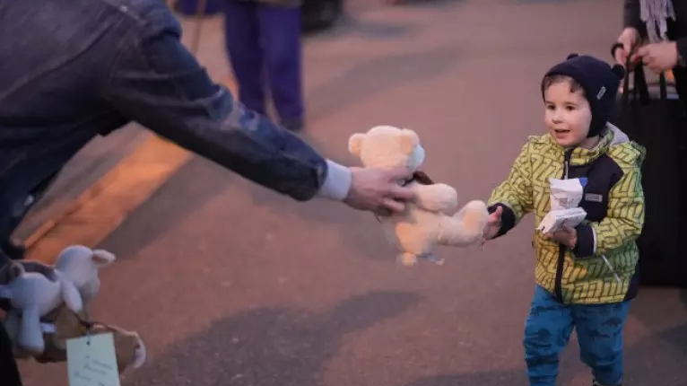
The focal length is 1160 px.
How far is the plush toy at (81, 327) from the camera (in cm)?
302.0
